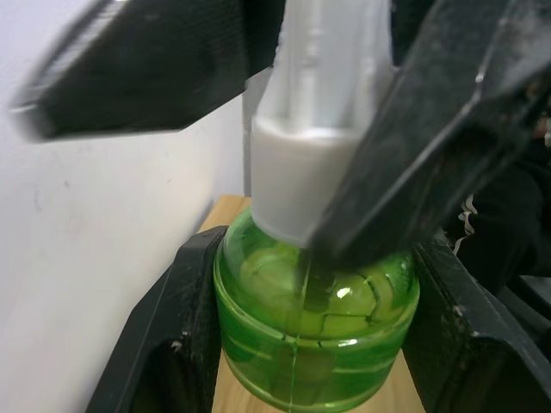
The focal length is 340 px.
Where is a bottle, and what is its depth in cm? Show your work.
Location: (315, 322)
Endpoints: (216, 296), (399, 346)
Span in the image = √((399 - 216)² + (346 - 296)²) = 190 px
Physical span ≈ 3.7 cm
Depth = focal length · physical span / span in the image = 340 · 3.7 / 190 = 6.6 cm
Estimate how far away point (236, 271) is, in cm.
6.7
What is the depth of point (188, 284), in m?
0.065
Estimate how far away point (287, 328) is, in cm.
6.2
